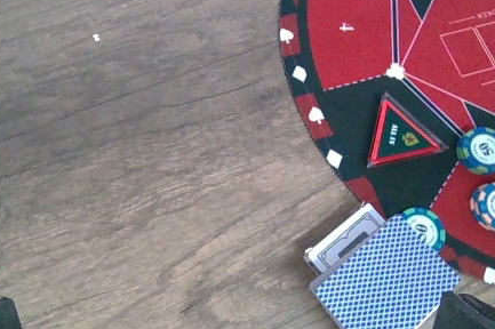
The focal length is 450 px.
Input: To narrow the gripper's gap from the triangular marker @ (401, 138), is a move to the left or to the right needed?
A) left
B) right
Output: B
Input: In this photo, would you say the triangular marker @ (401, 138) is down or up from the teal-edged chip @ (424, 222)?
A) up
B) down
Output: A
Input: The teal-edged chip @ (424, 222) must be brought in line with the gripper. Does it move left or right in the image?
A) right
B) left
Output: B
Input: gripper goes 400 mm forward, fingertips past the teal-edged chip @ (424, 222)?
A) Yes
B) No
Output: A
